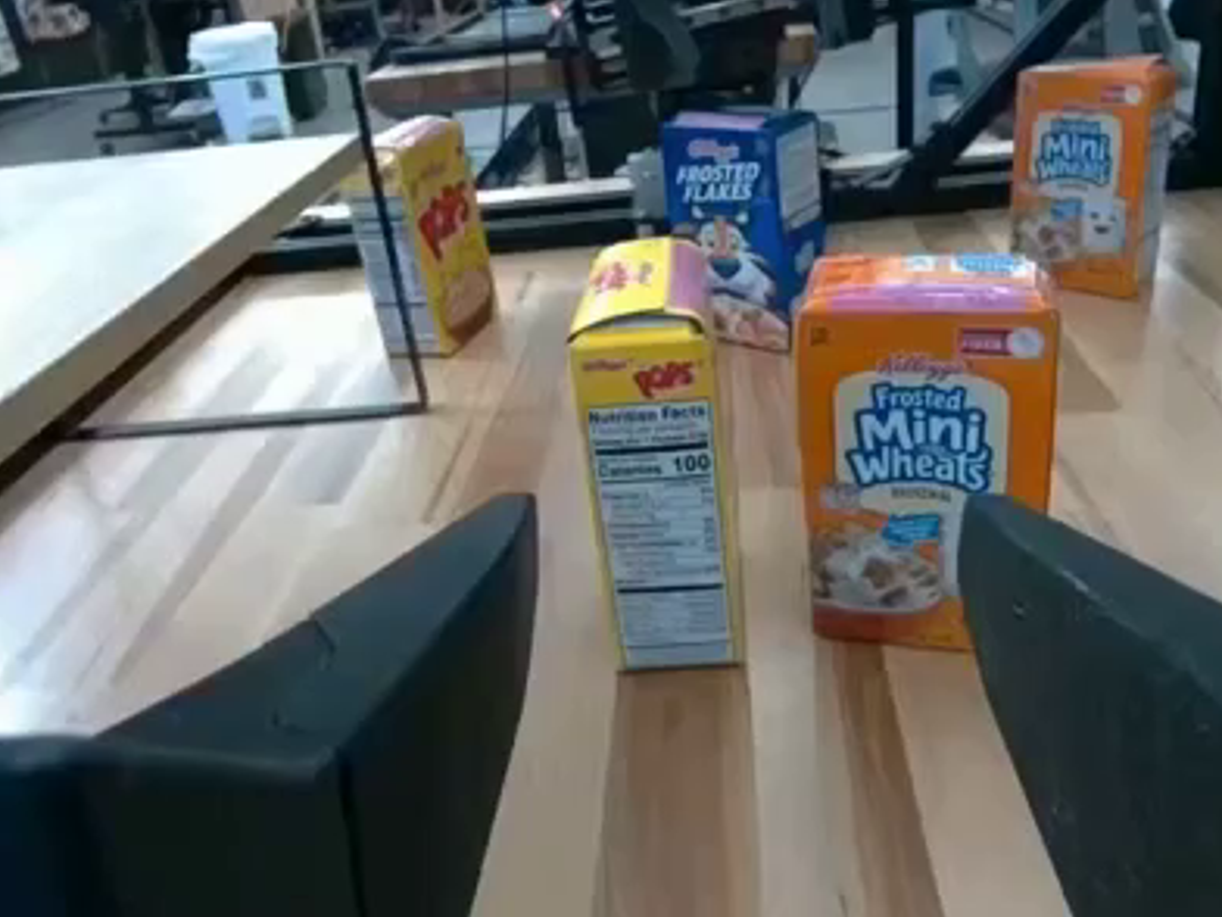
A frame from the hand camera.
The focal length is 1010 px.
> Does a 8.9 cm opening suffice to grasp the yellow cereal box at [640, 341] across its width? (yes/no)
yes
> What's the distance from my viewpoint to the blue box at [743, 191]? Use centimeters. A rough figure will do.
52 cm
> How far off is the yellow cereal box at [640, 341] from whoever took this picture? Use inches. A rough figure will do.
11 in
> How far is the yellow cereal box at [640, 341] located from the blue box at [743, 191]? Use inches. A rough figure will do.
10 in
